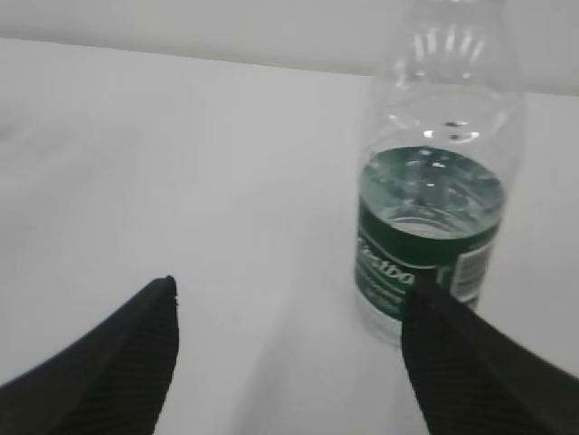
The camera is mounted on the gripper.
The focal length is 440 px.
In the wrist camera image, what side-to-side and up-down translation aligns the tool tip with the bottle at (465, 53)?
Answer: Right: 18.1 cm and up: 2.3 cm.
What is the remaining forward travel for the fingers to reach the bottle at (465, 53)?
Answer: 35.1 cm.
